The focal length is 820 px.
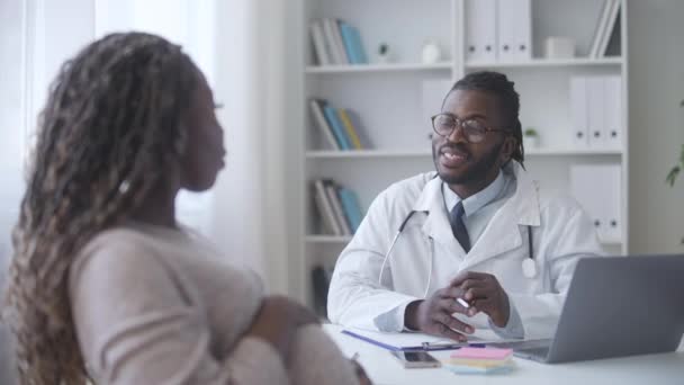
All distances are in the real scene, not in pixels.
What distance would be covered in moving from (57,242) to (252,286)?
23cm

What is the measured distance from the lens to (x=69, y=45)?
232cm

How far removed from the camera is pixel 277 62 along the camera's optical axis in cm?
362

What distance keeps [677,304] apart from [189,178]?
953 mm

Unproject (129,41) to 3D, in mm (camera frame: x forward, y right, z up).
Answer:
(978, -254, 181)

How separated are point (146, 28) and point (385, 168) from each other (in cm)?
141

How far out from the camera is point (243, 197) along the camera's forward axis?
335 cm

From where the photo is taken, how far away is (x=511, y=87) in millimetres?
2186

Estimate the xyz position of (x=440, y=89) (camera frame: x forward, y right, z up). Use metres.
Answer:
(3.66, 0.44, 0.46)

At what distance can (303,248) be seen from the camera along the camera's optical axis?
3807 mm

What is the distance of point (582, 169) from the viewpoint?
3586 mm

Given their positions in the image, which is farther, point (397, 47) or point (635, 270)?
point (397, 47)

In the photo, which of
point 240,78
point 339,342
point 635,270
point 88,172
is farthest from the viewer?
point 240,78

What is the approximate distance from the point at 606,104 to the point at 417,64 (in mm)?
844

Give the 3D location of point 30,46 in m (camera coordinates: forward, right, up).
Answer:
(2.19, -0.84, 0.39)

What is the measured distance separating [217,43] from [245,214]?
27.9 inches

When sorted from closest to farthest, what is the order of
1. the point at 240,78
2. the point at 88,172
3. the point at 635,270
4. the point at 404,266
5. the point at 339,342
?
the point at 88,172 < the point at 635,270 < the point at 339,342 < the point at 404,266 < the point at 240,78

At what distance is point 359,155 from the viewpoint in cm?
381

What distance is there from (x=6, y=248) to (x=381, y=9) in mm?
2356

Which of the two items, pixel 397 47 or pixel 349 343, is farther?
pixel 397 47

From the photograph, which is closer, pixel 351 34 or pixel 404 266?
pixel 404 266

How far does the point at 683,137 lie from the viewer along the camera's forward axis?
3.73 m

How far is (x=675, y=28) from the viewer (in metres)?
3.74
